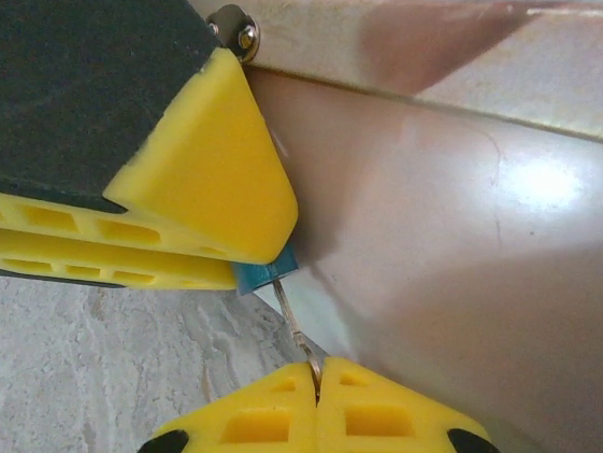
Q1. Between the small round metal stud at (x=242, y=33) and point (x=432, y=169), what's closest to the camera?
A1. Point (x=432, y=169)

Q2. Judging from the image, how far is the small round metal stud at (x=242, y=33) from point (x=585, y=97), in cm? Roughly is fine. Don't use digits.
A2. Seven centimetres

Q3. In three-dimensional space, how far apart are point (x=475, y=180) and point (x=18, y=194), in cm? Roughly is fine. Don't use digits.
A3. Seven centimetres

